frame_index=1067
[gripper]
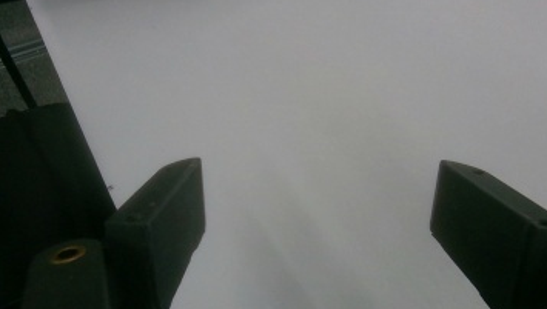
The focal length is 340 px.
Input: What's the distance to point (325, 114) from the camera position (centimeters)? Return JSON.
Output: {"answer_cm": 23.6}
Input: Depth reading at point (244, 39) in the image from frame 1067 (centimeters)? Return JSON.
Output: {"answer_cm": 27.6}
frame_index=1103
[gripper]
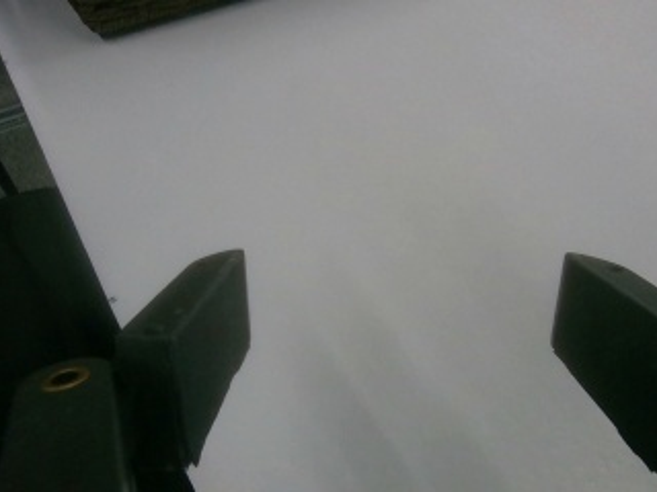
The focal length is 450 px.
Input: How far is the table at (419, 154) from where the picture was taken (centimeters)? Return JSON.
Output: {"answer_cm": 25.3}
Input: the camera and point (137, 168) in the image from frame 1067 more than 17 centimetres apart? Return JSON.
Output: {"answer": true}
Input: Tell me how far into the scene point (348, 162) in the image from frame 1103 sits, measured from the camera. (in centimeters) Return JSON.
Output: {"answer_cm": 24.9}
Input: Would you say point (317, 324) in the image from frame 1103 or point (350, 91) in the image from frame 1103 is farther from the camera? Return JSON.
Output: {"answer": "point (350, 91) in the image from frame 1103"}
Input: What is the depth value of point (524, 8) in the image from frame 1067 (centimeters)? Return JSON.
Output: {"answer_cm": 31.0}
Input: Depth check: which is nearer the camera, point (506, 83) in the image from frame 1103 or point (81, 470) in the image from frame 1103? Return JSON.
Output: {"answer": "point (81, 470) in the image from frame 1103"}
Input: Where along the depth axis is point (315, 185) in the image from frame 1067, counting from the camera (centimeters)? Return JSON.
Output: {"answer_cm": 20.6}
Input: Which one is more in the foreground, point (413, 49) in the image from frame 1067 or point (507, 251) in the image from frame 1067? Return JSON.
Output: {"answer": "point (507, 251) in the image from frame 1067"}
